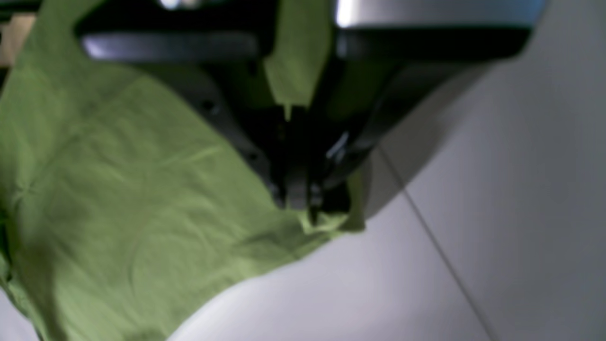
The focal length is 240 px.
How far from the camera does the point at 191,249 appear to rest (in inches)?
8.17

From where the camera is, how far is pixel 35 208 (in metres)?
0.242

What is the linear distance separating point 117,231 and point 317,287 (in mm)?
183

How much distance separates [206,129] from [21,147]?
0.192 m

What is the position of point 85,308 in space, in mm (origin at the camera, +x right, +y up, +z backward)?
(-238, -152, -276)

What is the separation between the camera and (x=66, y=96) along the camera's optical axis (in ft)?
0.645

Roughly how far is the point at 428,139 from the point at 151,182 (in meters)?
0.203

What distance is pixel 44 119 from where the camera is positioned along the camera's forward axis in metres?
0.208

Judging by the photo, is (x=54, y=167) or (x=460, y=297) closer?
(x=460, y=297)

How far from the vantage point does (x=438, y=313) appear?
165mm

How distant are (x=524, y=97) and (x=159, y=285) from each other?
0.295 meters

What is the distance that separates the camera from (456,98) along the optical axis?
0.429 ft

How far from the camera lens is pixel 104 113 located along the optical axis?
194mm

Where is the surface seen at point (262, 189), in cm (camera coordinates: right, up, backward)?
(-3.1, -1.6, -17.8)

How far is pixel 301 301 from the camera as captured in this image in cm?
19.5

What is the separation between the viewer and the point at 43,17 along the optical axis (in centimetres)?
17.6

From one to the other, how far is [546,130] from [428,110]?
54 mm

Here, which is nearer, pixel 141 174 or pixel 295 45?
pixel 295 45

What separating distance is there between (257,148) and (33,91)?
0.800ft

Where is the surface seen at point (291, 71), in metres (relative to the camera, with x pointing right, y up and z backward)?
(-0.007, 0.060, -0.148)

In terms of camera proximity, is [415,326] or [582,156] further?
[415,326]
